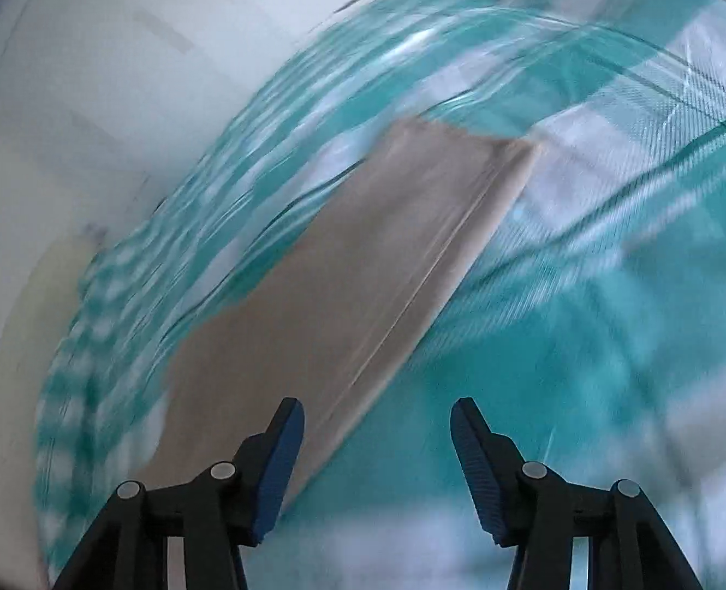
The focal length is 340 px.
Operator: How much distance separates the camera from the surface at column 274, row 63? Use a full sentence.
Robot: The surface at column 274, row 63 lies at roughly 1545 mm from the camera.
Operator: Find the depth of the surface at column 459, row 131. Use a full sentence.
Robot: The surface at column 459, row 131 appears at a camera distance of 234 mm.
Operator: Check whether the distance from the camera to the surface at column 522, row 389 is below 80 mm. (yes/no)
Robot: No
Operator: How far away from the viewer does the surface at column 416, row 55 sit? Use a full sentence.
Robot: The range from the camera to the surface at column 416, row 55 is 352 mm.
Operator: Who's closer to the camera, the surface at column 504, row 516 or the surface at column 399, row 447? Use a full sentence.
Robot: Looking at the surface at column 504, row 516 and the surface at column 399, row 447, the camera sits closer to the surface at column 504, row 516.
Operator: For the log: distance between the surface at column 331, row 498 and the surface at column 504, row 516? Use a full sentence.
Robot: Taking depth into account, the surface at column 331, row 498 and the surface at column 504, row 516 are 139 mm apart.
Operator: I'd like the distance from the camera to the surface at column 331, row 498. Use a full sentence.
Robot: Along the camera's viewing axis, the surface at column 331, row 498 is 169 mm out.
